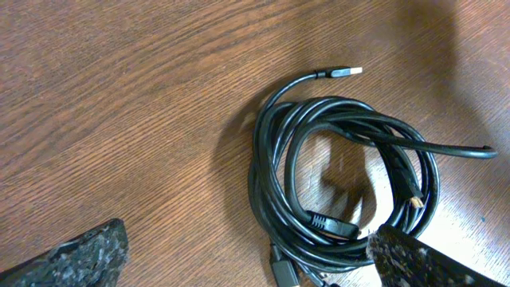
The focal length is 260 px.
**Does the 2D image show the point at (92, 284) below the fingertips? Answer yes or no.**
yes

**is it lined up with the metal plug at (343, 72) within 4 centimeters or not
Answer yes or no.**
no

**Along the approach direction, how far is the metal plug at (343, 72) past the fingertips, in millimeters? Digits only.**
136

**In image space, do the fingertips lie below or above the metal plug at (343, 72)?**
below

